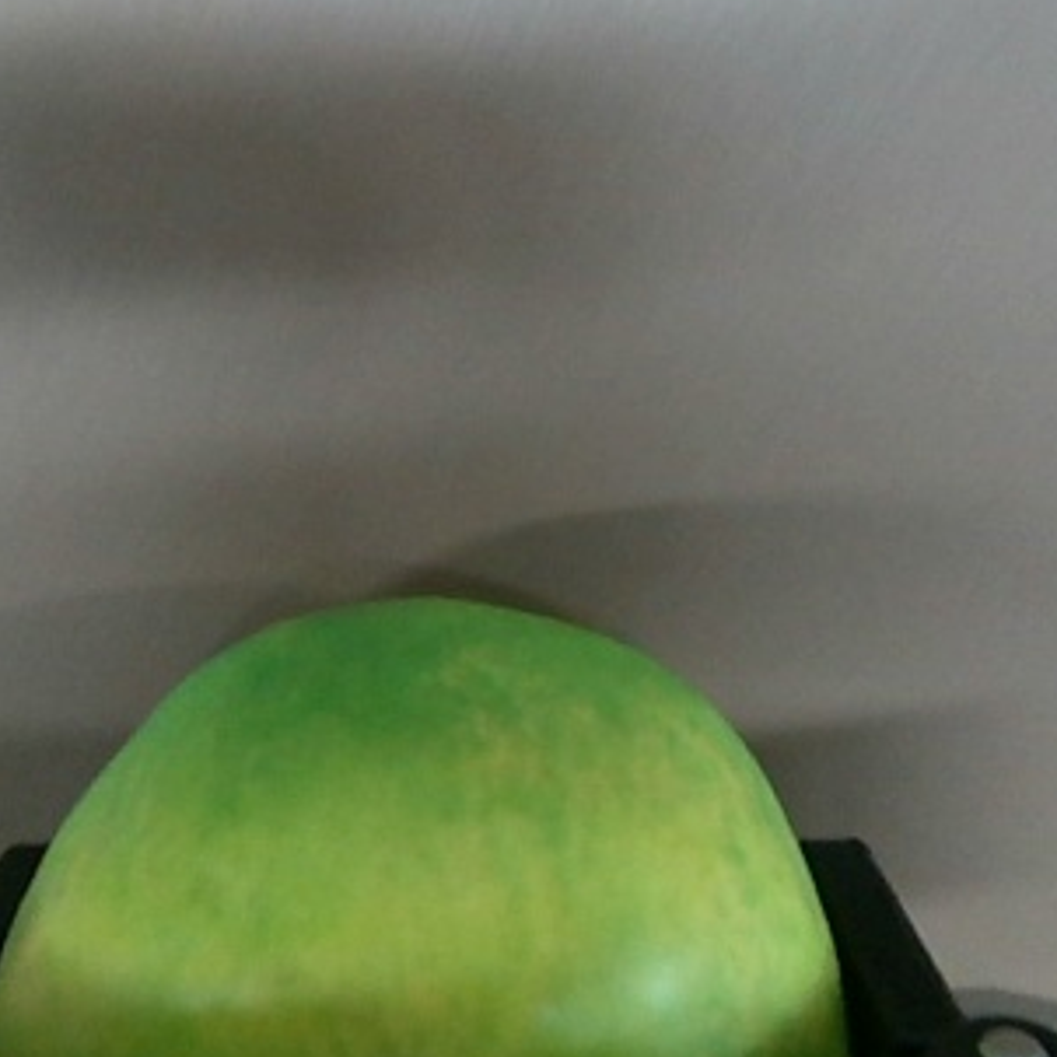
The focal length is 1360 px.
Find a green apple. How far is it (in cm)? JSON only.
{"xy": [432, 918], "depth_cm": 10.5}
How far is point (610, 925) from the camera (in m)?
0.107
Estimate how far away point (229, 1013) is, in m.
0.102
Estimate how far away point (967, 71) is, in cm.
15.0
